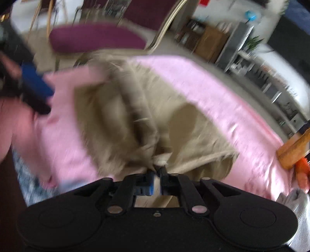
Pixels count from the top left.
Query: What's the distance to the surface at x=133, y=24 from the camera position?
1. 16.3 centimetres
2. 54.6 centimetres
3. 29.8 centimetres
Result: 2.
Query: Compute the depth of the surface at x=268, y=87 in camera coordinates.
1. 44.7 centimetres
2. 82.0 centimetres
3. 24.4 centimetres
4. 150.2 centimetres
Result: 4.
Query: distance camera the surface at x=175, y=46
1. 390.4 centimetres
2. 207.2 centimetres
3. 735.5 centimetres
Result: 2.
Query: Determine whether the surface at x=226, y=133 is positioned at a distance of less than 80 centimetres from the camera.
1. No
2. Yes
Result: 2.
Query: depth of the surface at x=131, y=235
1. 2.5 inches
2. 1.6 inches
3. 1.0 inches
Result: 2.
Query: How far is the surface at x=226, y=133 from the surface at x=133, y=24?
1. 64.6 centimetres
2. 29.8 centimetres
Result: 1.
